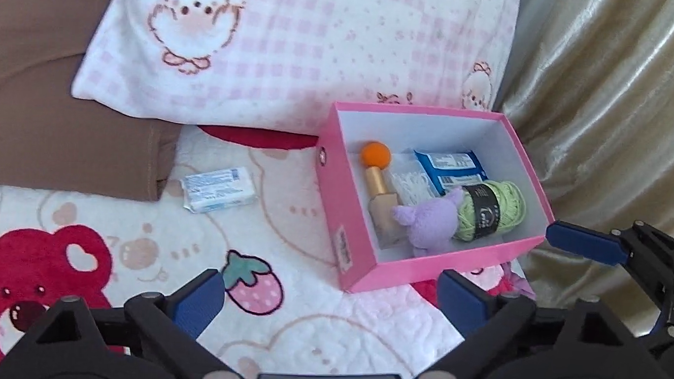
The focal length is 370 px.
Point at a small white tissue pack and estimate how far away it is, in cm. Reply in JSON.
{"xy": [219, 187], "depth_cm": 42.5}
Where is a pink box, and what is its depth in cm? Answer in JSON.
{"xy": [427, 267], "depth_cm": 39.0}
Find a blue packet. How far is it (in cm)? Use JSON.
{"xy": [452, 169], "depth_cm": 54.6}
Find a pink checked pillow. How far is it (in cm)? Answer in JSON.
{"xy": [323, 7], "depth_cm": 41.4}
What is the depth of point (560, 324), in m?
0.078
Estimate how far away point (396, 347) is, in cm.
40.1
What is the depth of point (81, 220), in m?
0.369
